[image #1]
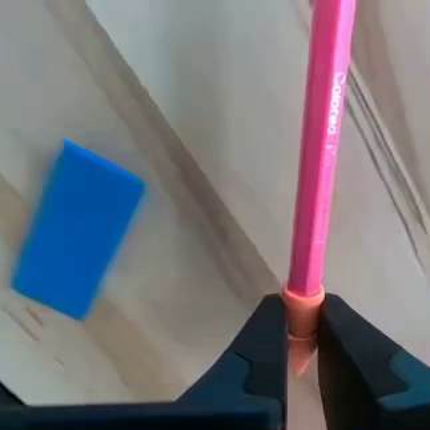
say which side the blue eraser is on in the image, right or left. Left.
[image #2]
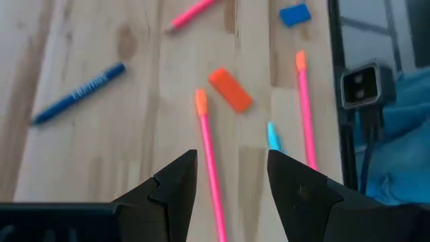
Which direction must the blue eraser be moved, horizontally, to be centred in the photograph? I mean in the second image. Left.
